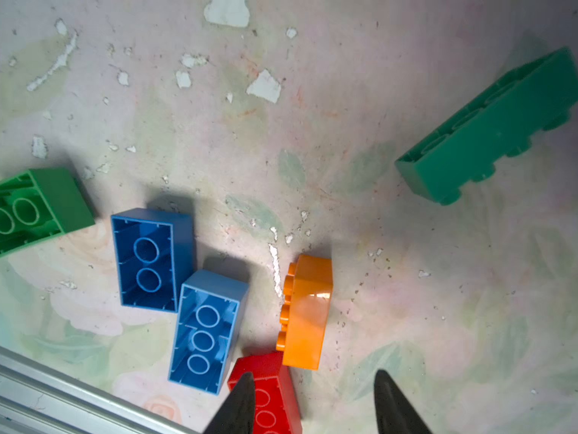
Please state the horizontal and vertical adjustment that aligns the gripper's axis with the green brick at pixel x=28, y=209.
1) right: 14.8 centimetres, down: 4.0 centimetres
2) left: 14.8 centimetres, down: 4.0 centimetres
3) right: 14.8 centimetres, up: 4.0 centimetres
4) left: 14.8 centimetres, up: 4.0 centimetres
4)
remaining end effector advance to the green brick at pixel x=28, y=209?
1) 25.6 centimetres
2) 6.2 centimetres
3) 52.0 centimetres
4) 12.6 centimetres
2)
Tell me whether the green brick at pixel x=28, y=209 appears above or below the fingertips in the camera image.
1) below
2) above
2)
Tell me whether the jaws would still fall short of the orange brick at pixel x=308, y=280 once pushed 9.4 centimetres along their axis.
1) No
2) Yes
1)
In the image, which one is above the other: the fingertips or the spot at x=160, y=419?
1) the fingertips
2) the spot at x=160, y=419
1)
